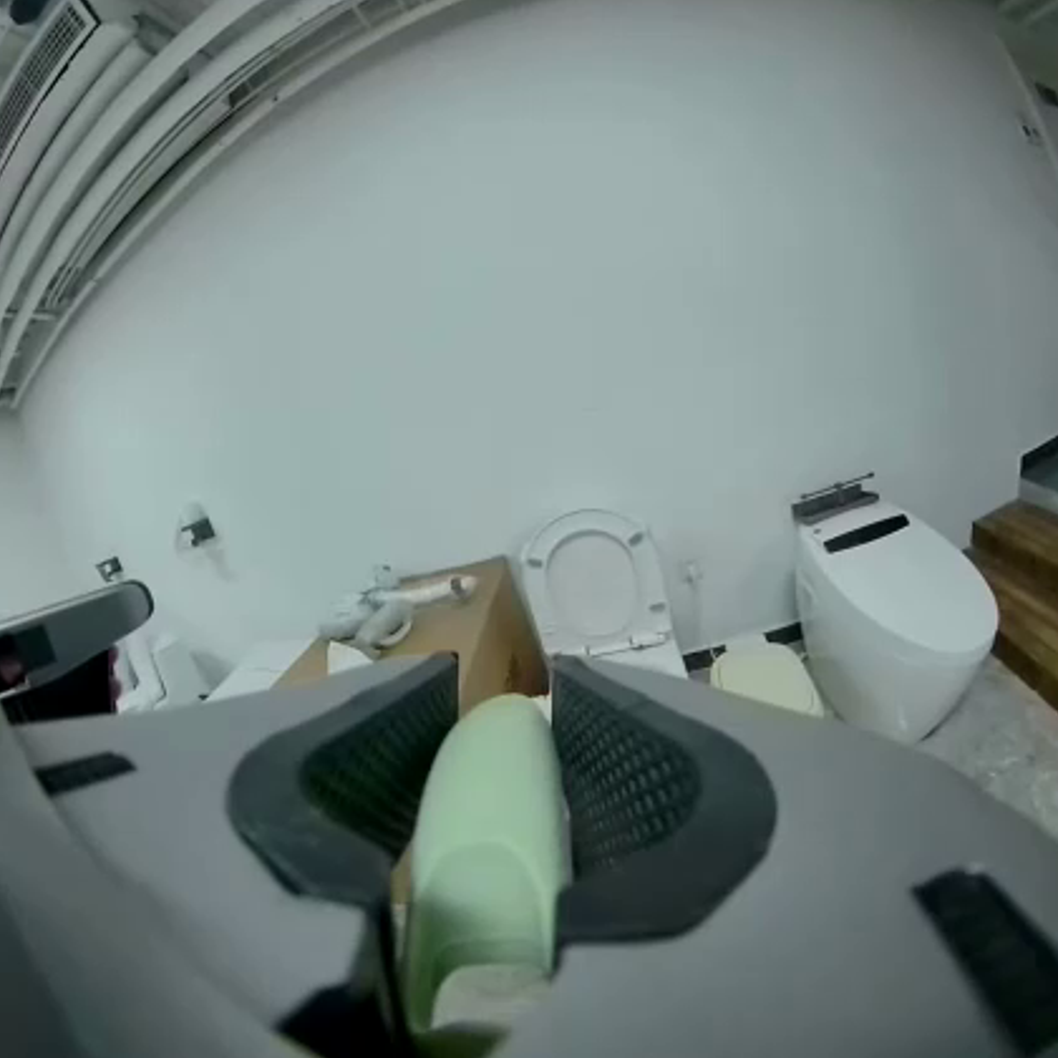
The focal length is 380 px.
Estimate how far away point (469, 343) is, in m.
1.127
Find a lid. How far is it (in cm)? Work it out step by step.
Pixel: (593, 575)
Edge pixels: (526, 589), (655, 565)
Size in the image = sqrt((655 - 526)^2 + (589 - 565)^2) = 131 px
Physical size: about 34.7 cm
Depth = focal length * physical size / size in the image = 380 * 34.7 / 131 = 100.7 cm
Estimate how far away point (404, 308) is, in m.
1.132
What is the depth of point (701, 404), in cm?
106.1
